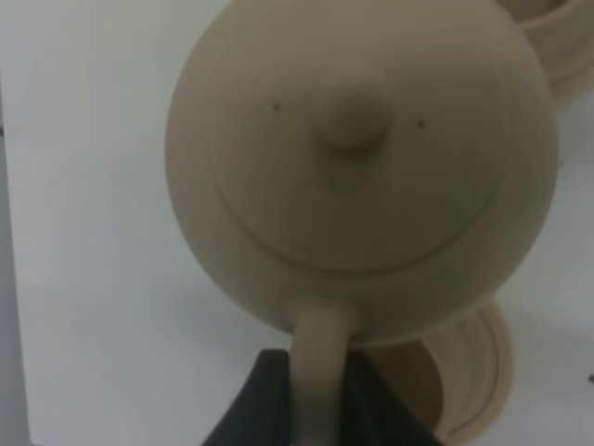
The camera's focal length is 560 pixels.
how far away is point (166,24) from the camera in this shot
(Unit: millimeters) Number only.
252
How far from point (96,74) is point (166,24)? (Unit: millimeters) Number only.
45
Would you say point (65,229) sits under 100 millimetres away from the camera? Write 1 for yes and 0 for no.
0
Estimate how far from the lens point (139,394) is. (Unit: millimeters) Number only.
272
Which of point (82,417) and point (569,138) is the camera farther from?
point (82,417)
